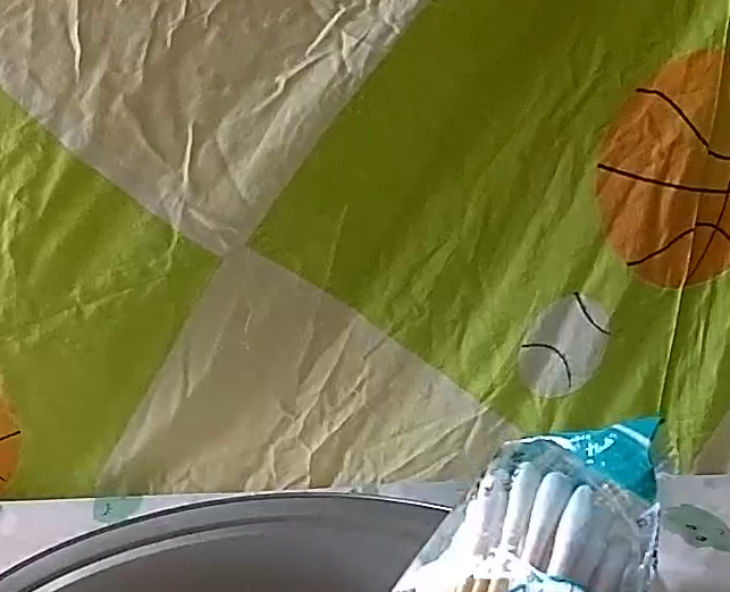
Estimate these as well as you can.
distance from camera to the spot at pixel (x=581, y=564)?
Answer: 9.8 cm
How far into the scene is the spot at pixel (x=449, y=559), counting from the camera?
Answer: 10.7 cm
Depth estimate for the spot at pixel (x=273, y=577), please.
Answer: 31.6 cm
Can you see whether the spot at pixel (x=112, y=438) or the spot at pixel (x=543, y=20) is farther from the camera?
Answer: the spot at pixel (x=112, y=438)
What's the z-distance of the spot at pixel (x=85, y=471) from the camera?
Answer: 48.3 cm
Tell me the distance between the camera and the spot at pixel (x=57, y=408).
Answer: 46.5 cm
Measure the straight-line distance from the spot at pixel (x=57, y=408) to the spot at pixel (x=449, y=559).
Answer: 42.9 cm
